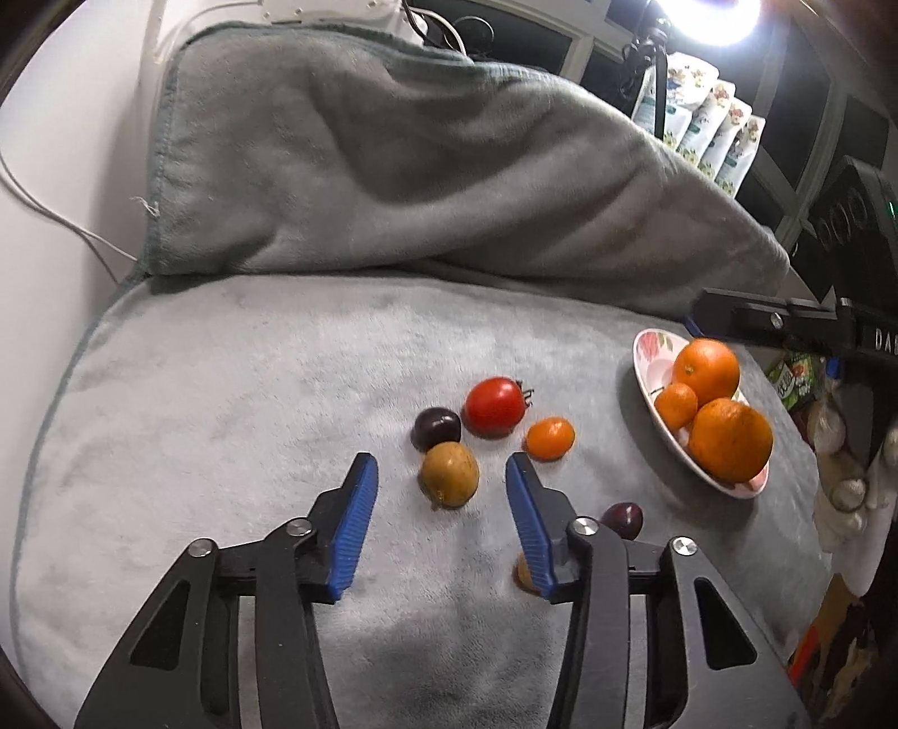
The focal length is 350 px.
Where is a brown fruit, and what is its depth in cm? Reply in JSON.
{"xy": [450, 474], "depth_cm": 14.9}
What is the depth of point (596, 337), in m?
0.293
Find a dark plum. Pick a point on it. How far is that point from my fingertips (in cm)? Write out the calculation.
Where the fingertips would meet: pixel (441, 462), depth ~ 13.1 cm
Dark plum: pixel (436, 427), depth ~ 17.1 cm
Ahead = object depth - fingertip depth = 17.1 - 13.1 = 4.0 cm
Right of the fingertips ~ -0.2 cm
Down from the fingertips ~ -0.7 cm
Total distance = sqrt(ahead**2 + right**2 + down**2) = sqrt(4.0**2 + (-0.2)**2 + (-0.7)**2) = 4.1 cm
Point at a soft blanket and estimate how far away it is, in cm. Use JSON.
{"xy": [252, 392], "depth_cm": 16.9}
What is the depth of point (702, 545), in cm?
16.1
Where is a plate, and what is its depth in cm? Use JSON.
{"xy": [651, 359], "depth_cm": 26.6}
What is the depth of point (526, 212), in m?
0.249
